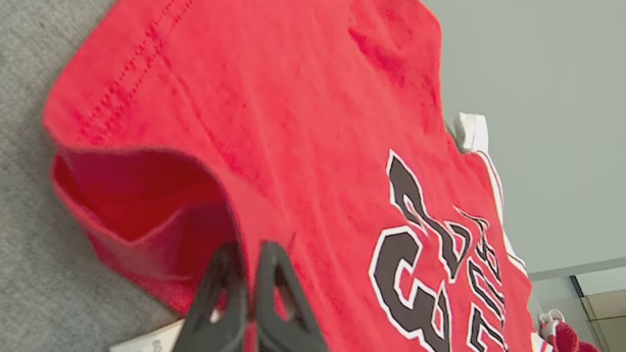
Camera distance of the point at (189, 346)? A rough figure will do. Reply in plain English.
It's about 0.07 m away.

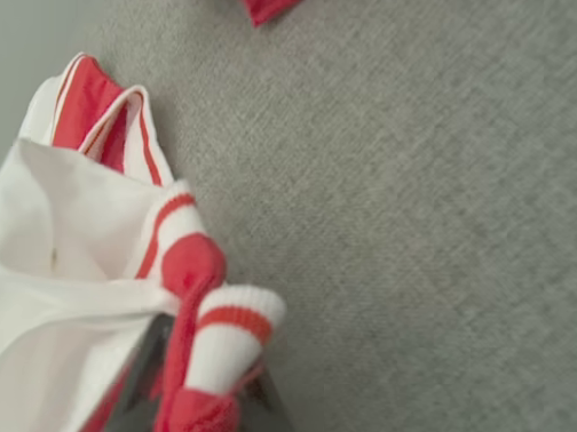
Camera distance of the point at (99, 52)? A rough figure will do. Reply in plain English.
It's about 0.23 m away.

